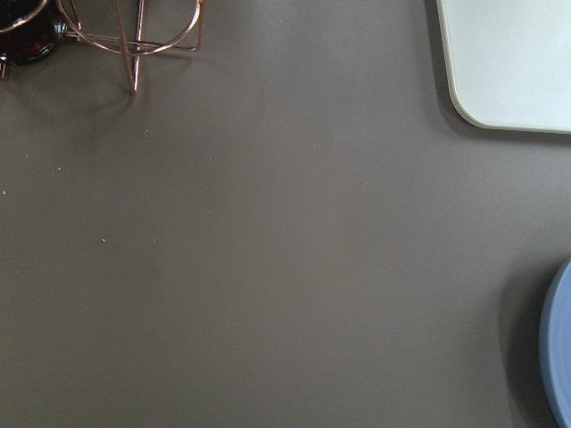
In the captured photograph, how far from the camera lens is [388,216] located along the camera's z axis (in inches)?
13.43

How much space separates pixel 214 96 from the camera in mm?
324

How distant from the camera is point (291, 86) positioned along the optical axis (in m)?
0.342

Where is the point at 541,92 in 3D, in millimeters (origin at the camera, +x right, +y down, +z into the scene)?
(252, -123, 408)

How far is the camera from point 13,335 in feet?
0.844

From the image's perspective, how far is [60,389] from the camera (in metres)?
0.258

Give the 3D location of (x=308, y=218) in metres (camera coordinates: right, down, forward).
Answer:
(0.017, 0.002, 0.323)

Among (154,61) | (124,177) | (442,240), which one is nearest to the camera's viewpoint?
(124,177)

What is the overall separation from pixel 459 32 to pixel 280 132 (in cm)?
21.3

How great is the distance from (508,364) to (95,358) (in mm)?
317

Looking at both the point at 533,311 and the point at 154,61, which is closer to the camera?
the point at 154,61

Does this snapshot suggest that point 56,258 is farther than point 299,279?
No

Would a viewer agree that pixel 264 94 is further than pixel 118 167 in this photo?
Yes

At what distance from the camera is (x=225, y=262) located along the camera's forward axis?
0.300 meters

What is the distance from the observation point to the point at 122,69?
310mm

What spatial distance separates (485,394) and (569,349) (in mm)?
91

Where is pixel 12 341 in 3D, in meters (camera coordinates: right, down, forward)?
(-0.170, 0.078, 0.257)

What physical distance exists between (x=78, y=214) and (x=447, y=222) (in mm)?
288

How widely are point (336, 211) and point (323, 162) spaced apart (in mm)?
41

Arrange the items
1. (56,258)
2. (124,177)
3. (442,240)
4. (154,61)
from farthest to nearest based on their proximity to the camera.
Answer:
(442,240) → (154,61) → (124,177) → (56,258)

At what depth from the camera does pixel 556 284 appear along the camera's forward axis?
1.114 feet

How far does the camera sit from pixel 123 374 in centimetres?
26.9

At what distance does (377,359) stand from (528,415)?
0.464ft
